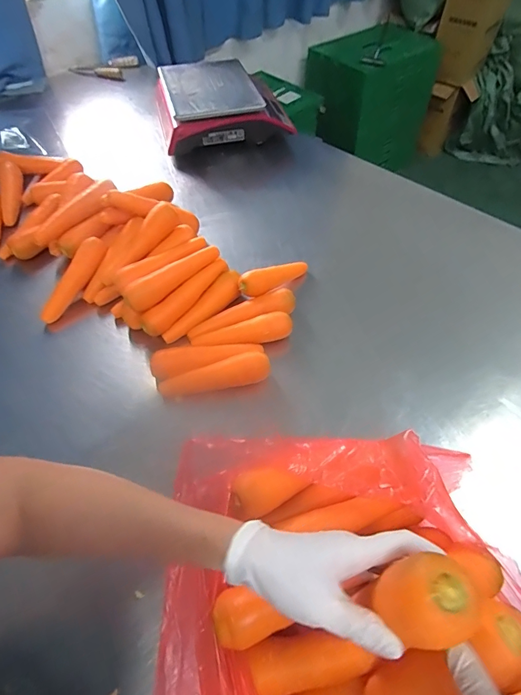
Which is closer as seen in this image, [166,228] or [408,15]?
[166,228]

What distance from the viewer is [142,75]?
1.26 m

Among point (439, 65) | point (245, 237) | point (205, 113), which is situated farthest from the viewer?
point (439, 65)

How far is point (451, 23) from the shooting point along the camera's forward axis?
1.86 metres

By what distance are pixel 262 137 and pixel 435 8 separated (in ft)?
5.60

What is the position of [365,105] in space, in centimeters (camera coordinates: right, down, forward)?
(50.9, -117.2, 187.5)

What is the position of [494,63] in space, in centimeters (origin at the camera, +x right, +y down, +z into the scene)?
(121.6, -147.9, 201.6)

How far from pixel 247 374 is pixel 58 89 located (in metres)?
1.14

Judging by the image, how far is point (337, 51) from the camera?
180.4 centimetres

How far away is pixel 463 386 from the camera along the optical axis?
0.60 metres

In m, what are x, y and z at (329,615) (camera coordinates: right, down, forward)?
(0.045, 0.175, 0.254)

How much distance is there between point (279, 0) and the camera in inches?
63.45

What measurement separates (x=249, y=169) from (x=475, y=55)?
68.42 inches

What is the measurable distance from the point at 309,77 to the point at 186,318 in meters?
1.89

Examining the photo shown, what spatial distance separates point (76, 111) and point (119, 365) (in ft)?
3.04

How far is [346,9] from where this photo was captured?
2.05 m

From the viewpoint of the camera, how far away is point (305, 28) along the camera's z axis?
5.899ft

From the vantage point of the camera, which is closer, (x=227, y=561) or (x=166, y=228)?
(x=227, y=561)

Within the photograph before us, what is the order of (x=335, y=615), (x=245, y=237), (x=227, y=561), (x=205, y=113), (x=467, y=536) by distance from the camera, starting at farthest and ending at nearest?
(x=205, y=113), (x=245, y=237), (x=467, y=536), (x=227, y=561), (x=335, y=615)

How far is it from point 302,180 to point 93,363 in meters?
0.59

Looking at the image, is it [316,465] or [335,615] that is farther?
[316,465]

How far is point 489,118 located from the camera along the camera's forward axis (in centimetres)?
215.8

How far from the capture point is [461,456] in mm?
526
